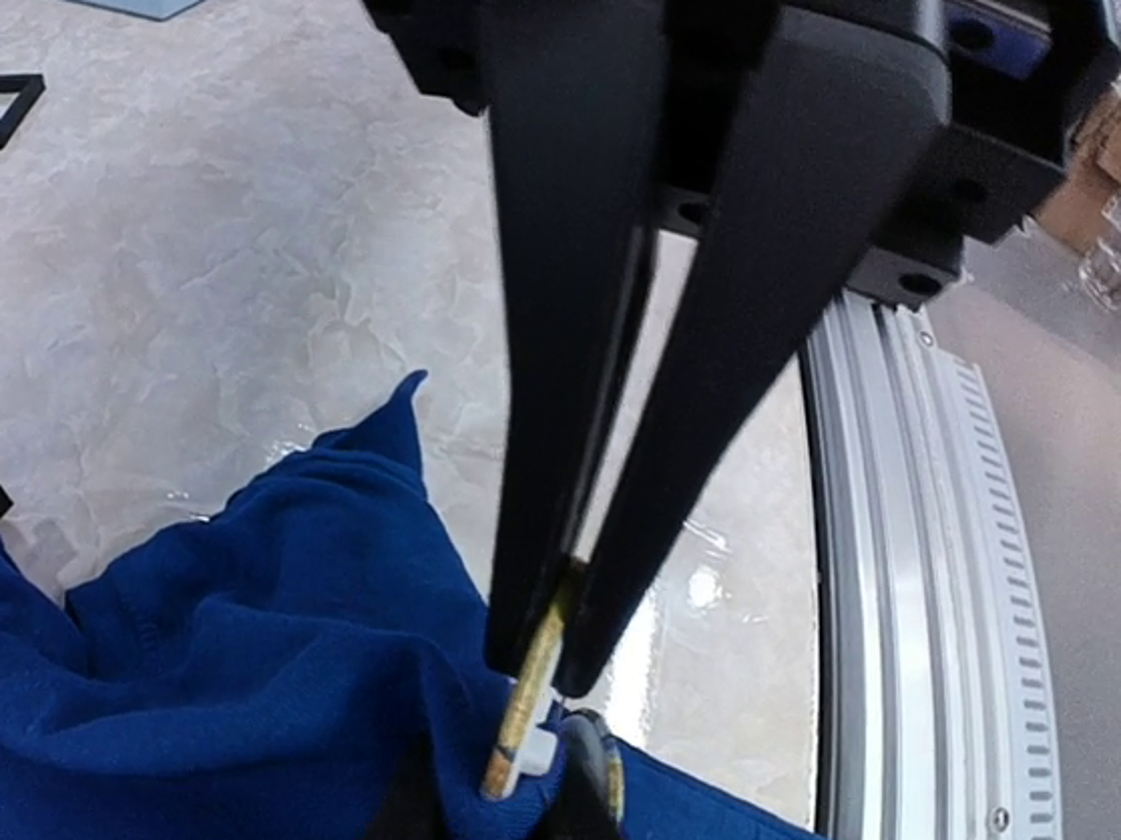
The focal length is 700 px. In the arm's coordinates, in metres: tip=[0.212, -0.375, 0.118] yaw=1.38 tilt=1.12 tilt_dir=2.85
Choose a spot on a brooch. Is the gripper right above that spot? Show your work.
Brooch: at (519, 726)
Going straight down, the gripper lands at: (477, 762)
Gap right in the picture ~ -0.001 m
Gap up in the picture ~ 0.000 m
Picture right, in the arm's axes = (cos(yaw), sin(yaw)) = (cos(1.38), sin(1.38)) = (0.190, 0.982)
Picture up, in the arm's axes = (-sin(yaw), cos(yaw)) = (-0.982, 0.190)
Move = gap right * picture right + gap up * picture up = -0.001 * (0.190, 0.982) + 0.000 * (-0.982, 0.190) = (0.000, -0.001) m
Goal = tip + move = (0.212, -0.375) + (0.000, -0.001) = (0.212, -0.376) m
Distance to move = sqrt(0.000**2 + (-0.001)**2) = 0.001 m
Lined up (within 0.02 m)? 0.001 < 0.02, so yes
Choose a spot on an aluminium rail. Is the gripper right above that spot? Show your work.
Aluminium rail: at (921, 585)
Going straight down, the gripper lands at: (477, 762)
Gap right in the picture ~ 0.221 m
Gap up in the picture ~ 0.082 m
Picture right, in the arm's axes = (cos(yaw), sin(yaw)) = (cos(1.38), sin(1.38)) = (0.190, 0.982)
Picture up, in the arm's axes = (-sin(yaw), cos(yaw)) = (-0.982, 0.190)
Move = gap right * picture right + gap up * picture up = 0.221 * (0.190, 0.982) + 0.082 * (-0.982, 0.190) = (-0.039, 0.233) m
Goal = tip + move = (0.212, -0.375) + (-0.039, 0.233) = (0.173, -0.142) m
Distance to move = sqrt((-0.039)**2 + 0.233**2) = 0.236 m
Lined up (within 0.02 m)? 0.236 >= 0.02, so no
